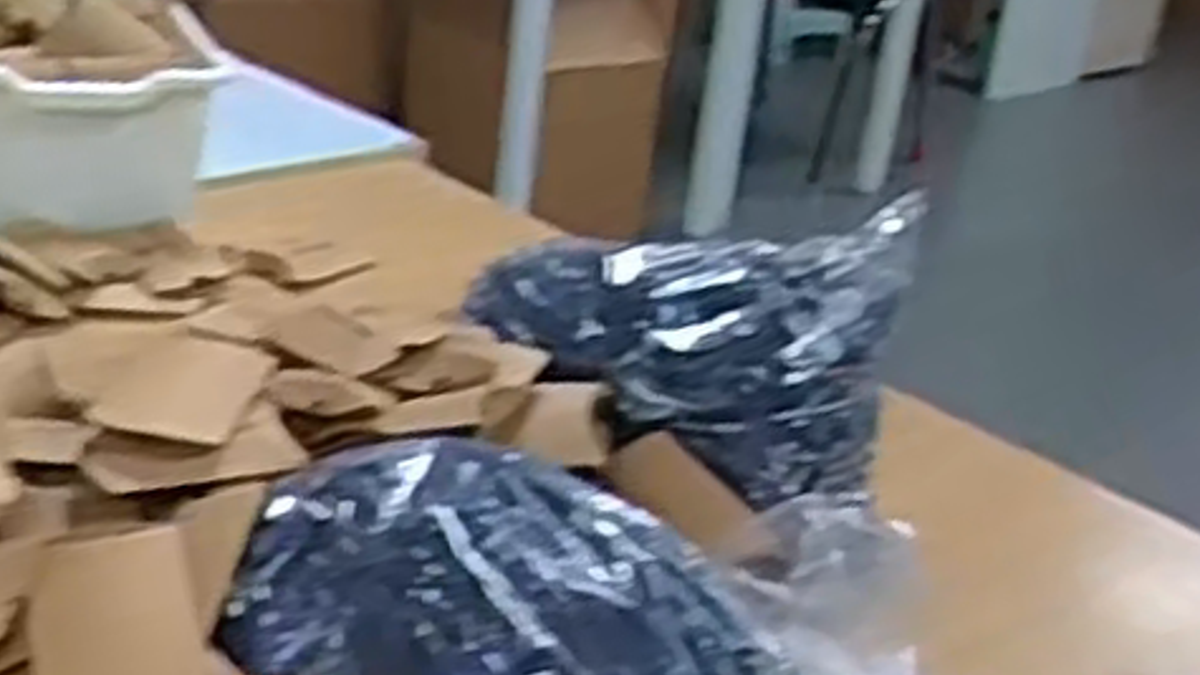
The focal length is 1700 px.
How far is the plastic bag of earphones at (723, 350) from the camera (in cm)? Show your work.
Edges: (464, 311), (916, 247)
Real span ≈ 22.9 cm
Apparent span = √((916 - 464)² + (311 - 247)²) = 457 px
Distance = focal length · real span / apparent span = 1700 · 22.9 / 457 = 85.2 cm
